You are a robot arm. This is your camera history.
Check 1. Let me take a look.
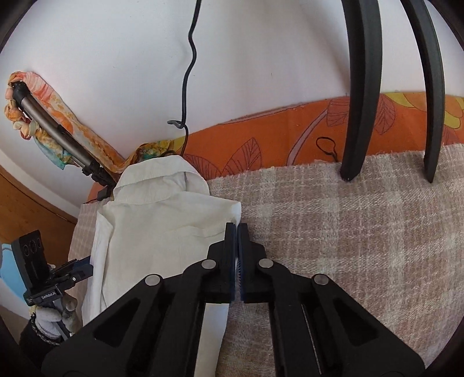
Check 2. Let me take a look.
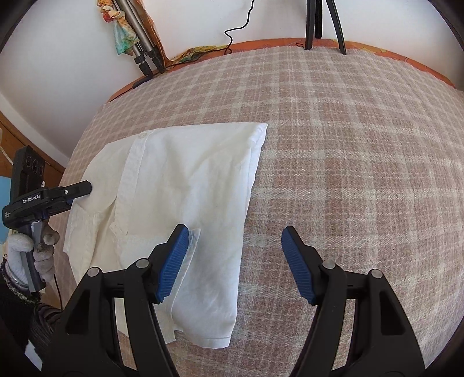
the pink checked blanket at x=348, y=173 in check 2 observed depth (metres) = 0.13
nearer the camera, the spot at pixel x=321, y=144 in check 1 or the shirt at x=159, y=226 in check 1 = spot at pixel x=321, y=144 in check 1
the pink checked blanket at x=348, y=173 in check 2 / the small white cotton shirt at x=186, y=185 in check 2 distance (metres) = 0.14
